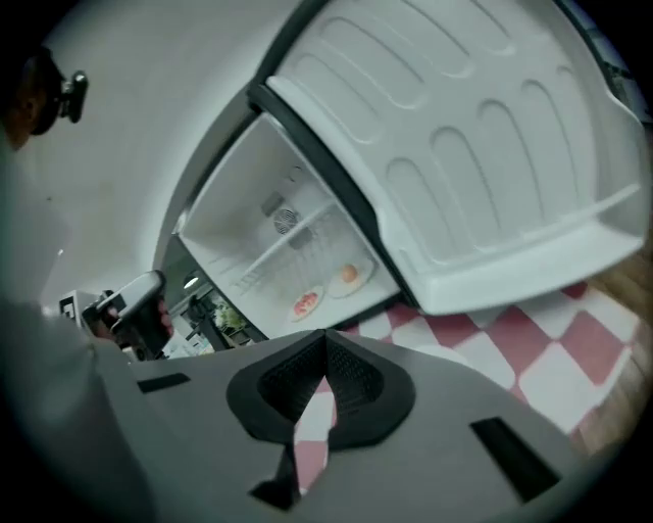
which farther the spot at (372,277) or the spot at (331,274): spot at (331,274)
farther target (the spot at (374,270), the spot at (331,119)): spot at (374,270)
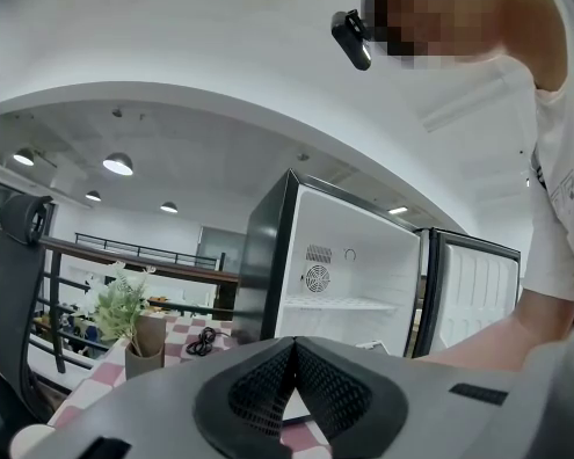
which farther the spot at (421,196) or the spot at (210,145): spot at (210,145)
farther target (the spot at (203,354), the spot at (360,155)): spot at (360,155)
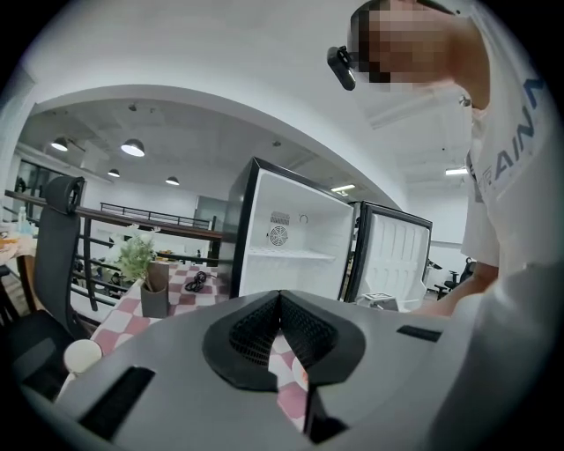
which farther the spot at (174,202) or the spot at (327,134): spot at (174,202)
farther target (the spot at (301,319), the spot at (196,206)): spot at (196,206)
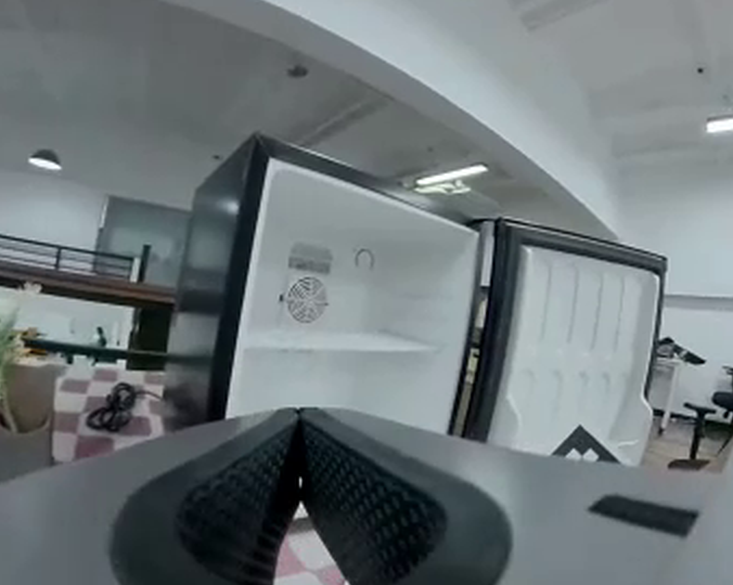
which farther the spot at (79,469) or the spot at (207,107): spot at (207,107)
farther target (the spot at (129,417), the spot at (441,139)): spot at (441,139)
